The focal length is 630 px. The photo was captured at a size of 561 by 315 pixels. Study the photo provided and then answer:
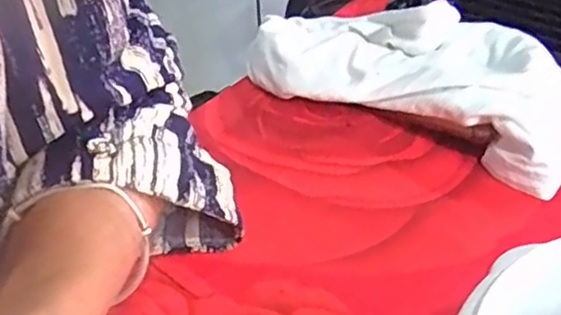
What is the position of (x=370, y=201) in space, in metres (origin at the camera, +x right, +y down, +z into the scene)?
(0.051, 0.025, 0.355)

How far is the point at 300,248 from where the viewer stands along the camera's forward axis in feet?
1.046

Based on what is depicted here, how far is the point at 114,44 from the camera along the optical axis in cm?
26.8

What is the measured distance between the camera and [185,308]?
280 mm

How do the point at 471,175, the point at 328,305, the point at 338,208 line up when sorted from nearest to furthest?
the point at 328,305 < the point at 338,208 < the point at 471,175

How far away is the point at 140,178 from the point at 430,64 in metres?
0.220

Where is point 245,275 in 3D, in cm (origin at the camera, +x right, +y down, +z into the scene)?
(-1.6, 5.6, 29.9)

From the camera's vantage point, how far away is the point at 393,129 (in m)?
0.408

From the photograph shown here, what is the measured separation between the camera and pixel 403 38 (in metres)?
0.437

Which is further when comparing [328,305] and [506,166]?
[506,166]

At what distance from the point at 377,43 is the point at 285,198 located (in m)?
0.151

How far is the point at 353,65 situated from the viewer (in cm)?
42.1

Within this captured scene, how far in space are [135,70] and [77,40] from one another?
0.042 metres

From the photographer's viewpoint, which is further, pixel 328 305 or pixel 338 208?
pixel 338 208

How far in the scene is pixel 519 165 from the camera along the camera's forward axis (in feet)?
1.182

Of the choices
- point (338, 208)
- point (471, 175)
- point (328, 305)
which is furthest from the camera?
point (471, 175)

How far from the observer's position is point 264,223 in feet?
1.083

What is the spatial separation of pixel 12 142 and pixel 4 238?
4.5 centimetres

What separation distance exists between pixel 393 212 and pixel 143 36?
16.0 cm

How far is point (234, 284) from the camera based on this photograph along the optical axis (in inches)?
11.56

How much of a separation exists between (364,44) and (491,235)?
0.545ft

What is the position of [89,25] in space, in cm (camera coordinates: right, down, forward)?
(-7.3, -5.1, 25.7)

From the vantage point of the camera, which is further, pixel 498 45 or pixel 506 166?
pixel 498 45
